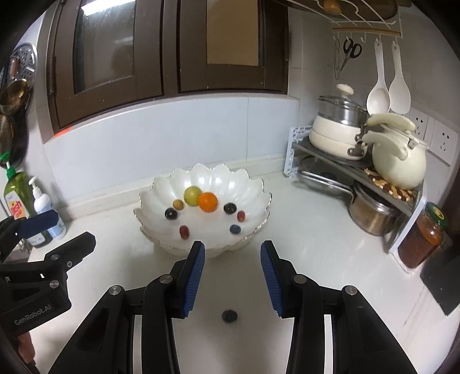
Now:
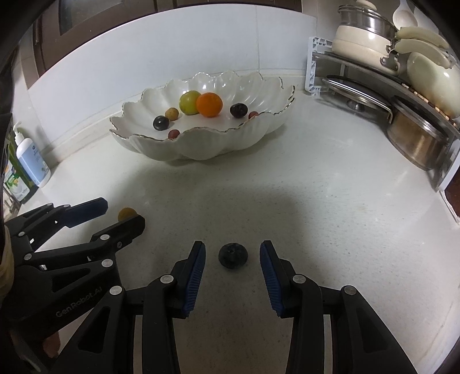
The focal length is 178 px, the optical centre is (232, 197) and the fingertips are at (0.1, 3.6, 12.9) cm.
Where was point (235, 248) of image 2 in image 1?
[231, 312]
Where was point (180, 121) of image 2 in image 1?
[184, 212]
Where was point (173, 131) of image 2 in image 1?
[182, 228]
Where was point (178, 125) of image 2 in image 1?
[184, 217]
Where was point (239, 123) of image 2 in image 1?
[230, 221]
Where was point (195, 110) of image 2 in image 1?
[196, 204]
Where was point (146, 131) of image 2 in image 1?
[159, 219]
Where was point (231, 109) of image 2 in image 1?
[224, 208]
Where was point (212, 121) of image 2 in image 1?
[209, 217]
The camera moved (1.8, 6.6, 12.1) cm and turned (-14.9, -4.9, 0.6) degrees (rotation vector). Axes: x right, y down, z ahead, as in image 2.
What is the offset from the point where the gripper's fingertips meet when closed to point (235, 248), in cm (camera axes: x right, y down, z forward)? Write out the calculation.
Match in image 1: (231, 312)
Lens distortion: noticeable, but triangulation still works here
Corrected for the turn = (231, 312) rotated by (14.9, 4.9, -0.6) degrees = (246, 255)
Parallax in x = 246 - 235 = 11 px
Pixels from centre = 246 - 232 = 14 px
Depth = (focal length * move right - pixels from centre * move ahead) / parallax = (178 * 1.8 - 14 * 12.1) / 11 = (320.4 - 169.4) / 11 = 151 / 11 = 13.7 cm
Right of the camera = (x - centre x) * depth / focal length = (235 - 232) * 13.7 / 178 = 0.2 cm
Down from the camera = (y - centre y) * depth / focal length = (248 - 197) * 13.7 / 178 = 3.9 cm
Offset = (right, down, depth) - fingertips = (0.2, 3.9, 13.7) - (0.1, 3.6, 12.9) = (0.1, 0.3, 0.8) cm
Between the fingers? maybe
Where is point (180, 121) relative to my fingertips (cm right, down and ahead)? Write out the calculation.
Match in image 1: (184, 212)
Lens distortion: too large to triangulate
Depth by eye ~ 29.1 cm
Right of the camera ~ -9.5 cm
Down from the camera ~ -13.8 cm
Offset = (right, down, depth) - fingertips = (-9.5, -13.8, 29.1) - (0.1, 3.6, 12.9) = (-9.6, -17.4, 16.2) cm
Between the fingers? no
